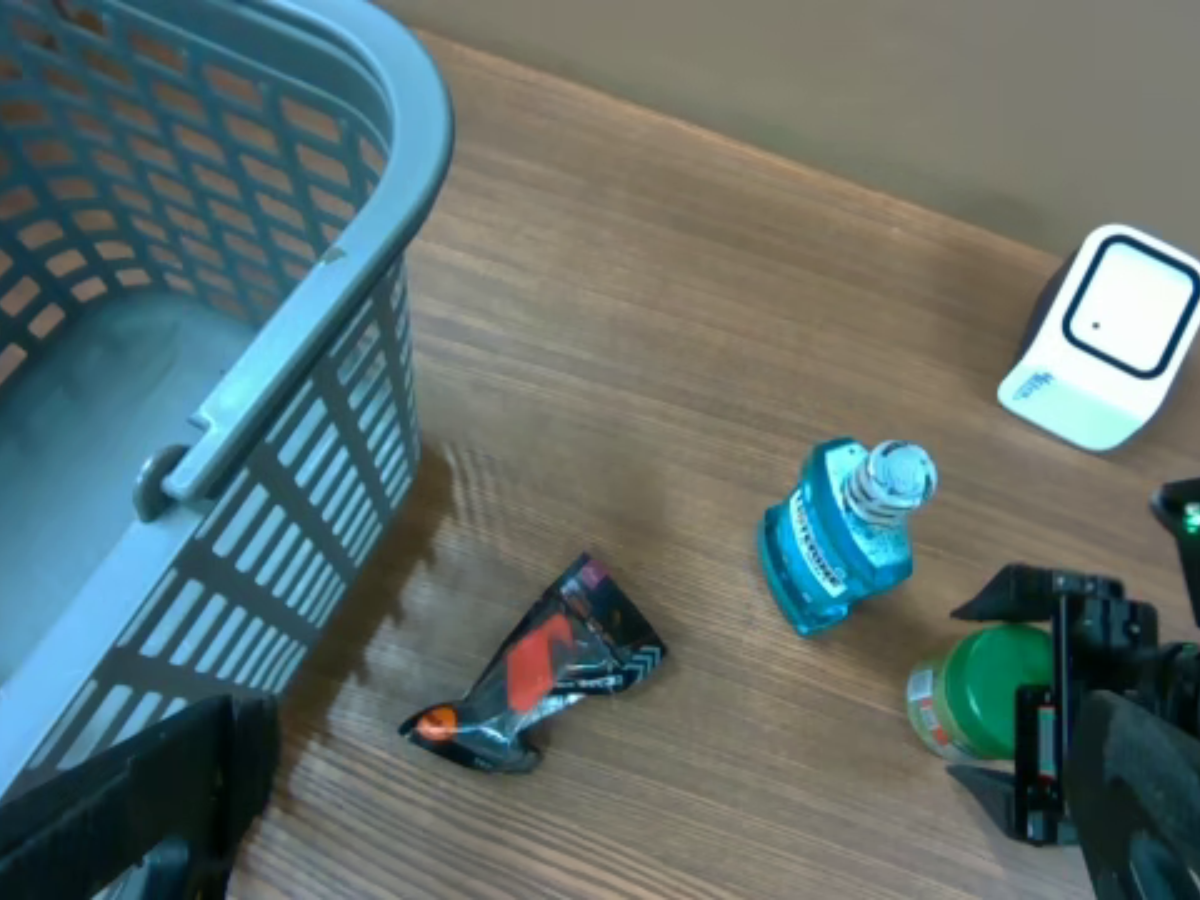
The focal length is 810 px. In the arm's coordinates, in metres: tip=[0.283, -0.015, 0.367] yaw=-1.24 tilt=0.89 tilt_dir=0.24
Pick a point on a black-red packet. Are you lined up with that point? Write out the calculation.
Black-red packet: pixel (581, 648)
Spot straight below the gripper: (580, 803)
Gap right in the image: about -0.003 m
Gap up in the image: about 0.079 m
Image right, in the arm's axes = (cos(yaw), sin(yaw)) = (cos(-1.24), sin(-1.24)) = (0.325, -0.946)
Image up, in the arm's axes = (-sin(yaw), cos(yaw)) = (0.946, 0.325)
Move = gap right * image right + gap up * image up = -0.003 * (0.325, -0.946) + 0.079 * (0.946, 0.325) = (0.074, 0.029) m
Goal = tip + move = (0.283, -0.015) + (0.074, 0.029) = (0.357, 0.014) m
Distance to move = sqrt(0.074^2 + 0.029^2) = 0.079 m
Lined up (within 0.02 m)? 0.079 >= 0.02, so no
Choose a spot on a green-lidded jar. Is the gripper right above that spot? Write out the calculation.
Green-lidded jar: pixel (966, 683)
Spot straight below the gripper: (580, 803)
Gap right in the image: about 0.190 m
Gap up in the image: about 0.056 m
Image right, in the arm's axes = (cos(yaw), sin(yaw)) = (cos(-1.24), sin(-1.24)) = (0.325, -0.946)
Image up, in the arm's axes = (-sin(yaw), cos(yaw)) = (0.946, 0.325)
Move = gap right * image right + gap up * image up = 0.190 * (0.325, -0.946) + 0.056 * (0.946, 0.325) = (0.115, -0.162) m
Goal = tip + move = (0.283, -0.015) + (0.115, -0.162) = (0.398, -0.177) m
Distance to move = sqrt(0.115^2 + (-0.162)^2) = 0.199 m
Lined up (within 0.02 m)? 0.199 >= 0.02, so no
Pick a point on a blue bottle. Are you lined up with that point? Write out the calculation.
Blue bottle: pixel (838, 546)
Spot straight below the gripper: (580, 803)
Gap right in the image: about 0.115 m
Gap up in the image: about 0.113 m
Image right, in the arm's axes = (cos(yaw), sin(yaw)) = (cos(-1.24), sin(-1.24)) = (0.325, -0.946)
Image up, in the arm's axes = (-sin(yaw), cos(yaw)) = (0.946, 0.325)
Move = gap right * image right + gap up * image up = 0.115 * (0.325, -0.946) + 0.113 * (0.946, 0.325) = (0.144, -0.072) m
Goal = tip + move = (0.283, -0.015) + (0.144, -0.072) = (0.427, -0.087) m
Distance to move = sqrt(0.144^2 + (-0.072)^2) = 0.161 m
Lined up (within 0.02 m)? 0.161 >= 0.02, so no
